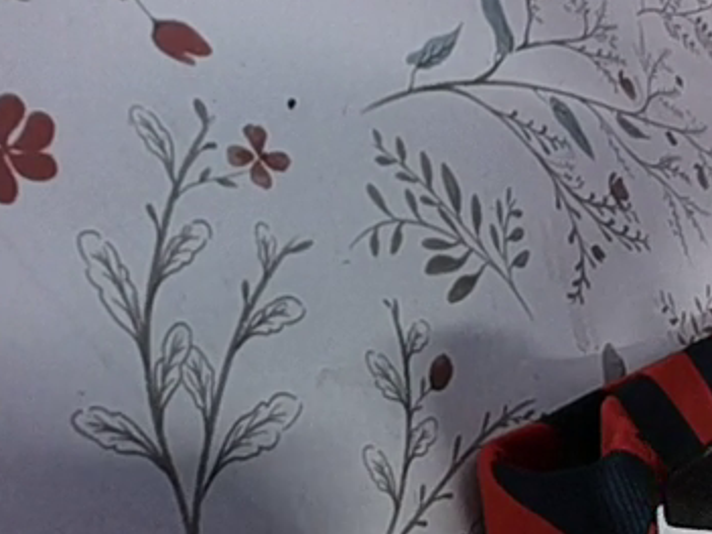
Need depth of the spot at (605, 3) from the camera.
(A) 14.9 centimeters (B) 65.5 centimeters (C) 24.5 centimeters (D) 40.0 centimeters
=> C
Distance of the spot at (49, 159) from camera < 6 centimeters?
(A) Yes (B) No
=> B
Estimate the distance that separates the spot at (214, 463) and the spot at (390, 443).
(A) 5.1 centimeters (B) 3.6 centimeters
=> B
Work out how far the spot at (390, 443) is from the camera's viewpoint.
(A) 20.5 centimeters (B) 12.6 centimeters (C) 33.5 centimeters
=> B
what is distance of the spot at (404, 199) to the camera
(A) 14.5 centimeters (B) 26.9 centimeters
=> A
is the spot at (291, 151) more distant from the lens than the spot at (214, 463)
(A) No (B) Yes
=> B
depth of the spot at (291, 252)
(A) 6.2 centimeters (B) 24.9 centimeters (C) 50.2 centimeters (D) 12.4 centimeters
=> D
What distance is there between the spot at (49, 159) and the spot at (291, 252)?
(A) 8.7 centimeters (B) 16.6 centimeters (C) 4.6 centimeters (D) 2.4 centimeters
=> C
